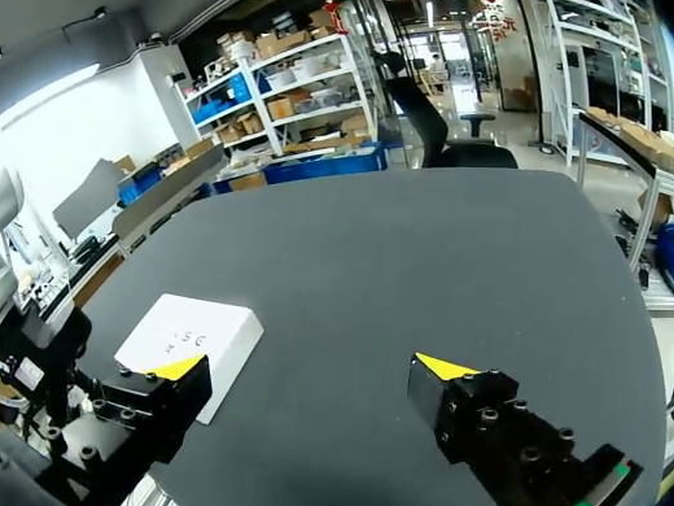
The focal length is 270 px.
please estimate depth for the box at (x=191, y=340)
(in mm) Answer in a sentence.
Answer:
The z-distance from the camera to the box at (x=191, y=340) is 273 mm.
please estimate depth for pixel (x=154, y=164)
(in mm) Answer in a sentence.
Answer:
The z-distance from the camera to pixel (x=154, y=164) is 1938 mm.
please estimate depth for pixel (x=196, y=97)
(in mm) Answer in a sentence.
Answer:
The z-distance from the camera to pixel (x=196, y=97) is 2970 mm.
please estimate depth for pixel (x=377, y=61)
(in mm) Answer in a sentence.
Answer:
The z-distance from the camera to pixel (x=377, y=61) is 1264 mm.
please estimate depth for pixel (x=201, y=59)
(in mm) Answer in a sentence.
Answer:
The z-distance from the camera to pixel (x=201, y=59) is 3015 mm.
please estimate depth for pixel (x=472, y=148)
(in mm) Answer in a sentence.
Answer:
The z-distance from the camera to pixel (x=472, y=148) is 1161 mm.
